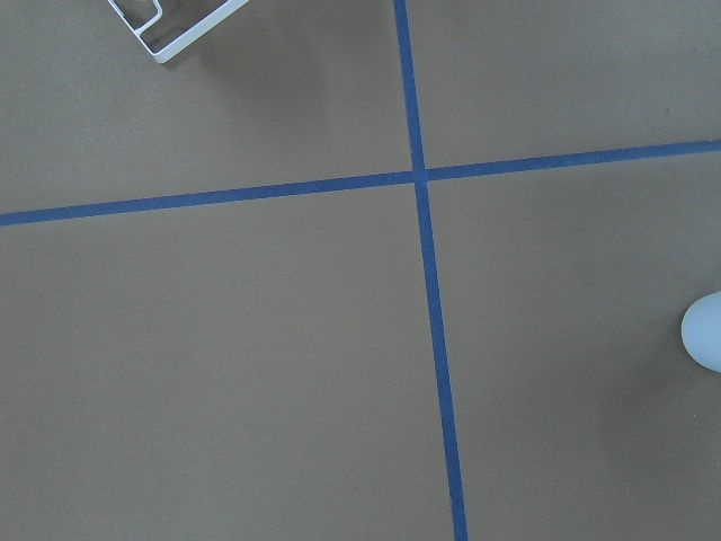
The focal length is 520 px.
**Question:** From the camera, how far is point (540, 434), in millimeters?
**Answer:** I'd say 400 millimeters.

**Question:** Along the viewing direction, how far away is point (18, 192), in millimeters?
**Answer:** 431 millimeters or so.

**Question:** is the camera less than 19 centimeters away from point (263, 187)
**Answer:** Nope.

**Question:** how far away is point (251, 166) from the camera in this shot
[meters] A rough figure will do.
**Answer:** Depth: 0.43 meters.

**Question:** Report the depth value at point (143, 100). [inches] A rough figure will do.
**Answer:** 17 inches or so.

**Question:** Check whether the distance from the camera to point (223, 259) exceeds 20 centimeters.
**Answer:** Yep.

